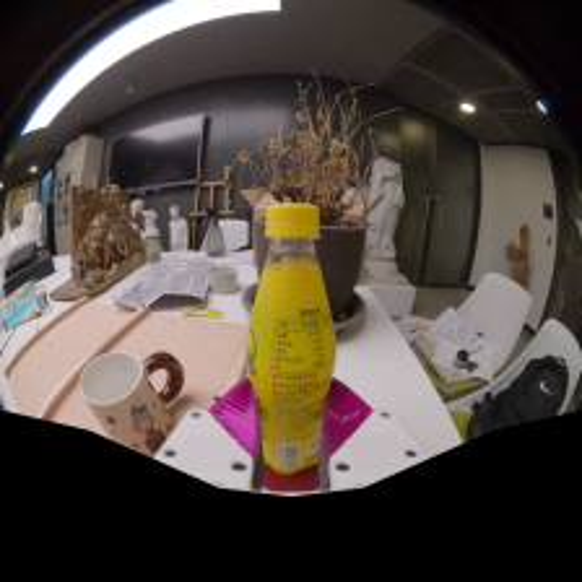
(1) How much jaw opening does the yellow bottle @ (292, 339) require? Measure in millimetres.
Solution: Measured across, the yellow bottle @ (292, 339) comes to 42 mm.
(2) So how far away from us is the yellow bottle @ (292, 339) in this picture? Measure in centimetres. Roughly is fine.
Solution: The yellow bottle @ (292, 339) is at a depth of 10 cm.
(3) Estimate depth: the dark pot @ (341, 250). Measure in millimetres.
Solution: The dark pot @ (341, 250) sits 384 mm from the camera.
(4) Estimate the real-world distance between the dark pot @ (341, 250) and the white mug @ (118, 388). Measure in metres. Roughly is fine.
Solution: A straight line from the dark pot @ (341, 250) to the white mug @ (118, 388) would be 0.40 m long.
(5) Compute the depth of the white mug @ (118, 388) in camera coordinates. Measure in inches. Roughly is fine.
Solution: Along the camera's viewing axis, the white mug @ (118, 388) is 7 in out.
